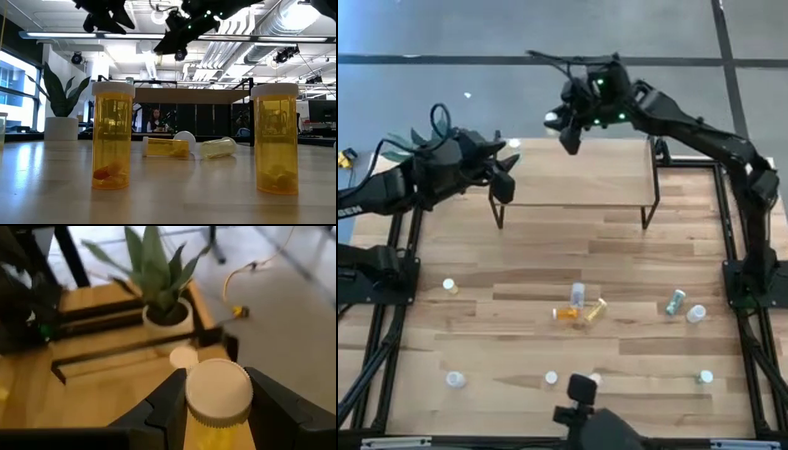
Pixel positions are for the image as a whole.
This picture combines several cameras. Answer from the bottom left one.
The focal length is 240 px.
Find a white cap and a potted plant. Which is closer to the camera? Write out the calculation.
White cap: pixel (184, 357), depth ≈ 22.6 cm
Potted plant: pixel (157, 277), depth ≈ 40.7 cm
Comparison: 22.6 < 40.7
Closer: white cap
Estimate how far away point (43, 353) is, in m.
0.499
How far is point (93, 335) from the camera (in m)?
0.531
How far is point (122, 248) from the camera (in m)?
2.483
